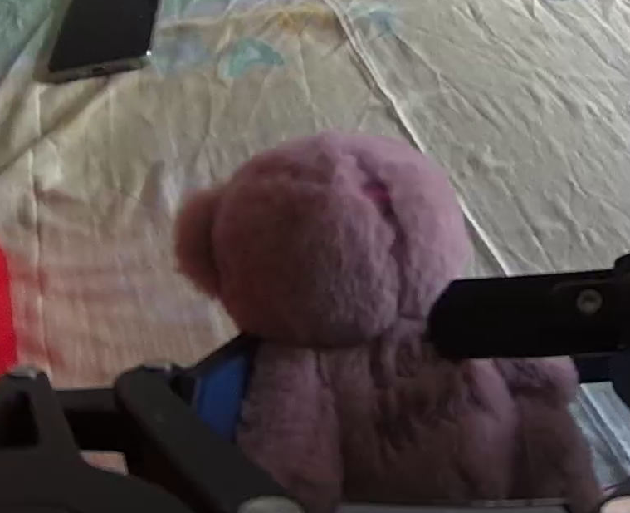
<question>Quick one: depth of the point at 111,296? Measure in mm.</question>
<answer>Around 282 millimeters</answer>
<question>farther from camera: the point at 2,17 than the point at 300,244? Return a boolean.</question>
<answer>True</answer>
<question>Measure the point at 5,83 to the point at 461,63, straight line. Measure in mm.</question>
<answer>Around 307 millimeters</answer>
<question>Is the distance from the camera to the point at 266,278 smaller than the distance from the camera to the point at 5,83? Return a boolean.</question>
<answer>True</answer>
<question>Would you say the point at 171,451 sits under 41 millimeters away from the camera? Return a boolean.</question>
<answer>False</answer>
<question>How far is the point at 461,63 from where the picture was taken? Measure in mm.</question>
<answer>Around 361 millimeters</answer>
<question>If you stretched a string from the point at 300,244 straight to the point at 266,278, how long would it be? Measure in mm.</question>
<answer>Around 11 millimeters</answer>
